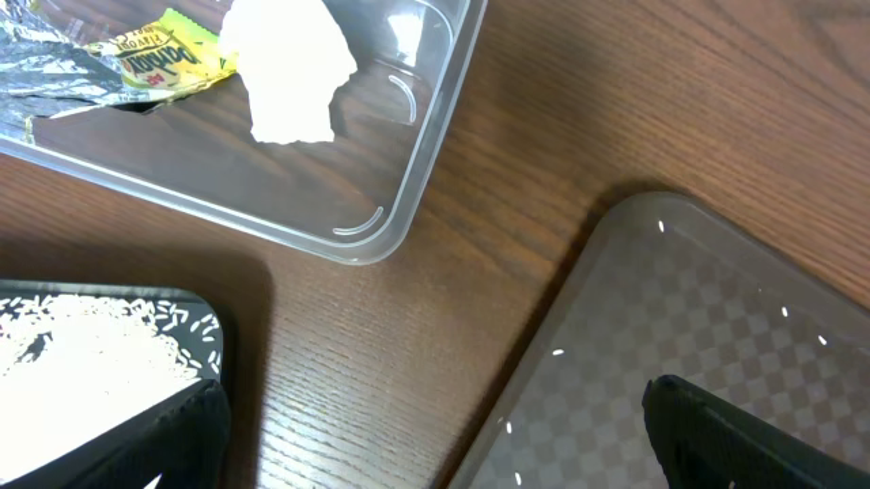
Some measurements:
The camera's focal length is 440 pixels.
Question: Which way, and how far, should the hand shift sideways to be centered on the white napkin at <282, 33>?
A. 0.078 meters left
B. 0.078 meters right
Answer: A.

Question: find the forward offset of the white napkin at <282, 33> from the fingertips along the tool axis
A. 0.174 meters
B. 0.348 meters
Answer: A.

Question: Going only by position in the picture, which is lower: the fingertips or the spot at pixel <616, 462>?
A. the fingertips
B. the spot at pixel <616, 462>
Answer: B.

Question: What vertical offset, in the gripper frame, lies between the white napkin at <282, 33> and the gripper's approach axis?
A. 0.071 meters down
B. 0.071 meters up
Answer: B.

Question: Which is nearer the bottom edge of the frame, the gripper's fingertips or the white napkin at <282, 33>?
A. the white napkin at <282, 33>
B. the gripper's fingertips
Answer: B.

